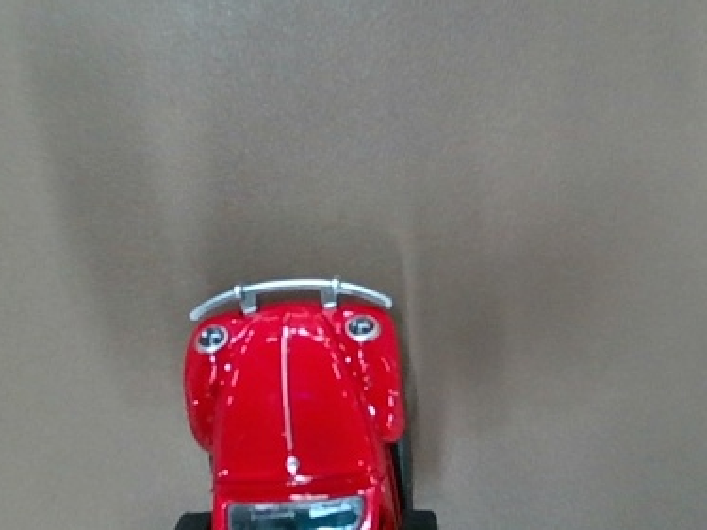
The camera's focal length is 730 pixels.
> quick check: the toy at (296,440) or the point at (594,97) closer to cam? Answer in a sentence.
Out of the toy at (296,440) and the point at (594,97), closest to the camera is the toy at (296,440).
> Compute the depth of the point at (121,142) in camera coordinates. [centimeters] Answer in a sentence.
From the lens, the point at (121,142) is about 15.7 cm away.
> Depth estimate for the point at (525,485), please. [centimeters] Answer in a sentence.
The point at (525,485) has a depth from the camera of 16.8 cm.
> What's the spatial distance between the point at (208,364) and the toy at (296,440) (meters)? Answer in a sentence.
The distance of the point at (208,364) from the toy at (296,440) is about 0.023 m.
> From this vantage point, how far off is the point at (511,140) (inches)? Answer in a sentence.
From where the picture was taken, the point at (511,140) is about 6.1 in away.
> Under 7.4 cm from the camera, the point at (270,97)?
no
